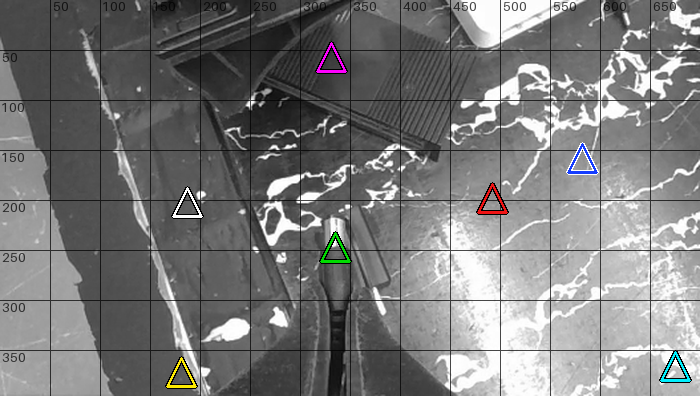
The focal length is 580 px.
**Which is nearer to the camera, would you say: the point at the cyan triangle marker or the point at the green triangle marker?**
the point at the green triangle marker

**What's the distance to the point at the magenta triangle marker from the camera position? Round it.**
roughly 40 centimeters

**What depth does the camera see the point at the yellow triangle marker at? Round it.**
roughly 35 centimeters

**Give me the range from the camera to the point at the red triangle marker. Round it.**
roughly 37 centimeters

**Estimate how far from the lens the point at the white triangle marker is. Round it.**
roughly 38 centimeters

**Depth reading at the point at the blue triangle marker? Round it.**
roughly 37 centimeters

